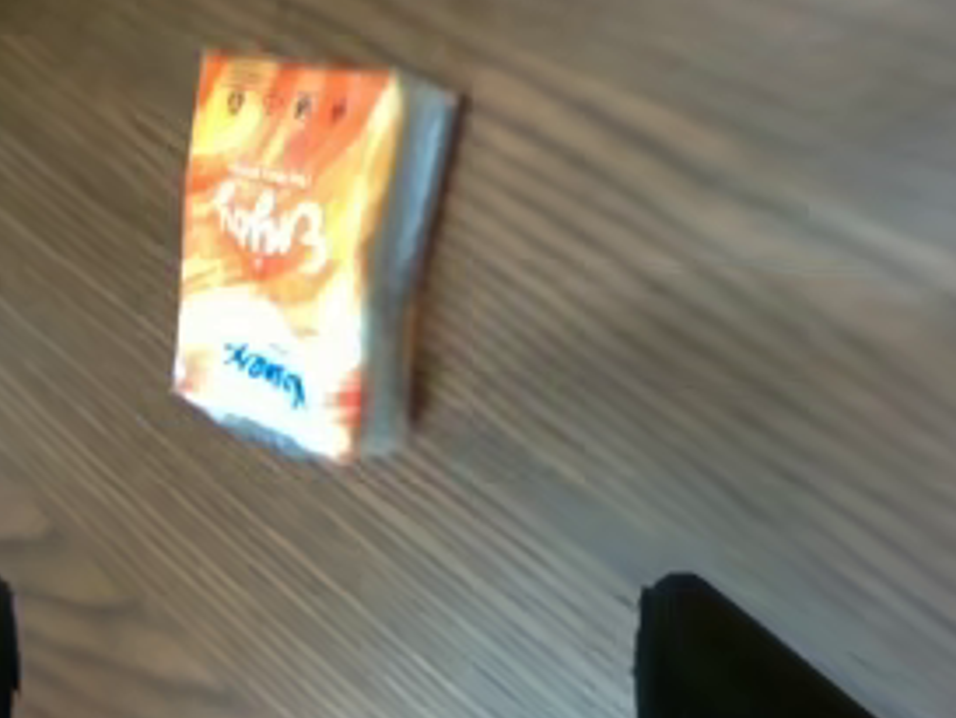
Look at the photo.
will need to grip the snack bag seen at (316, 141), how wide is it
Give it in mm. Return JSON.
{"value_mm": 50}

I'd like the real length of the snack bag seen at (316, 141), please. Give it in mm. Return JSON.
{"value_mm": 74}

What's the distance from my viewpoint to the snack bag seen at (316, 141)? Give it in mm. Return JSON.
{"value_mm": 217}

